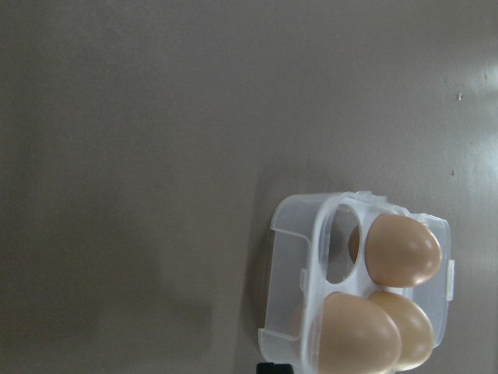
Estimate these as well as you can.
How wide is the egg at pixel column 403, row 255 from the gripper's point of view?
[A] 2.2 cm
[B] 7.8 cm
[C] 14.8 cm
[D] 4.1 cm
D

